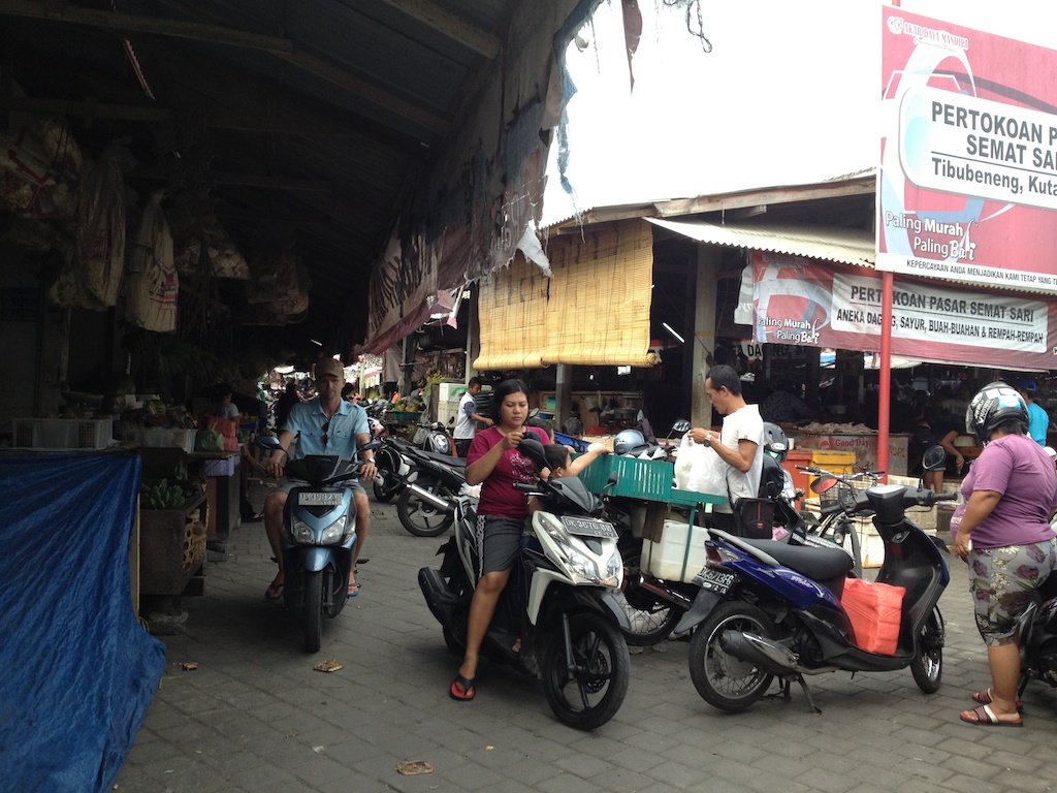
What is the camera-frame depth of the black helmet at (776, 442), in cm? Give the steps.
Opposite edges: (778, 425), (778, 463)
Physical size across the view ~ 34.4 cm
Size in the image = 463 - 425 = 38 px
Focal length ~ 830 px
Depth = focal length * physical size / size in the image = 830 * 34.4 / 38 = 751.4 cm
